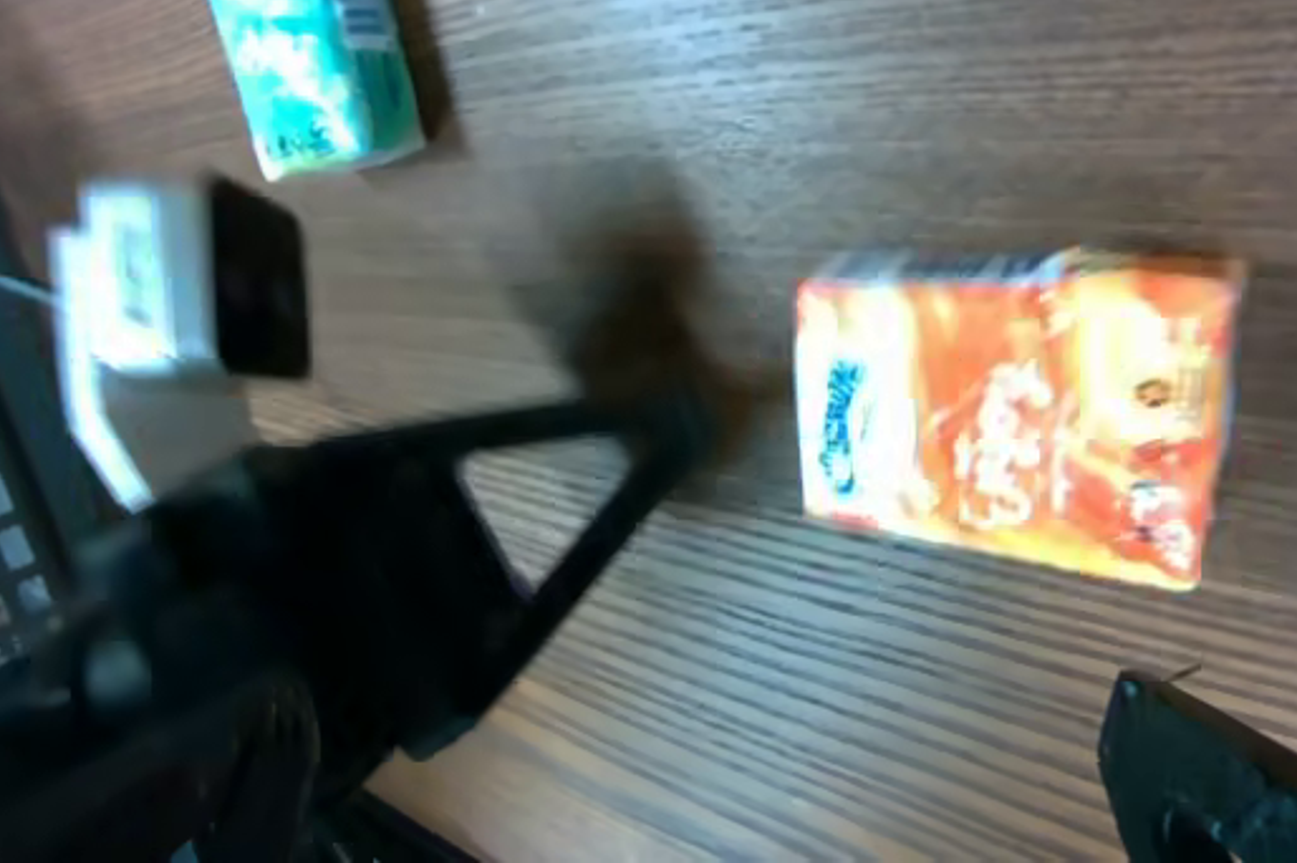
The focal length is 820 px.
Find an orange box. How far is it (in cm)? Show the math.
Position in the image: (1018, 447)
Edges: (795, 391), (1231, 426)
Apparent size = √((1231 − 795)² + (426 − 391)²) = 437 px
Physical size ≈ 7.4 cm
Depth = focal length × physical size ÷ apparent size = 820 × 7.4 ÷ 437 = 13.9 cm
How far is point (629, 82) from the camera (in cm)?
19.6
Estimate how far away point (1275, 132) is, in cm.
13.1
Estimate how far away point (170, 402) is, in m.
0.168
